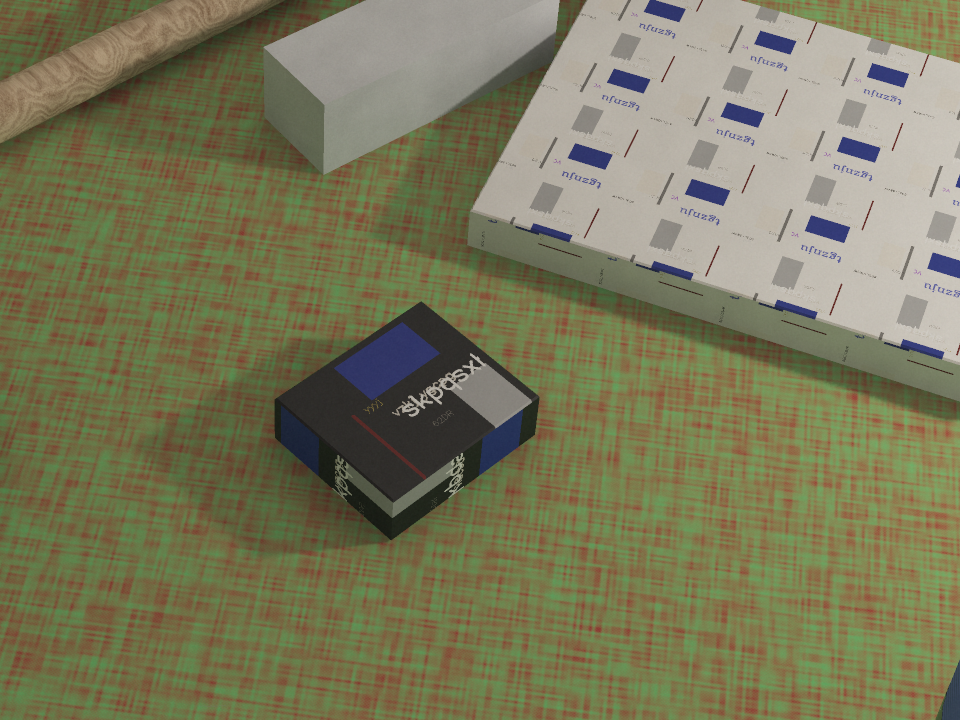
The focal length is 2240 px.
the box at <405, 419> range from camera ... 89.2 centimeters.
range to pixel <913, 4> ... 112.2 centimeters.
the block at <397, 69> observed depth ... 100.2 centimeters.
pixel <136, 242> observed depth ... 98.2 centimeters.
pixel <391, 547> camera depth ... 88.2 centimeters.
camera depth of pixel <67, 442> ... 90.6 centimeters.
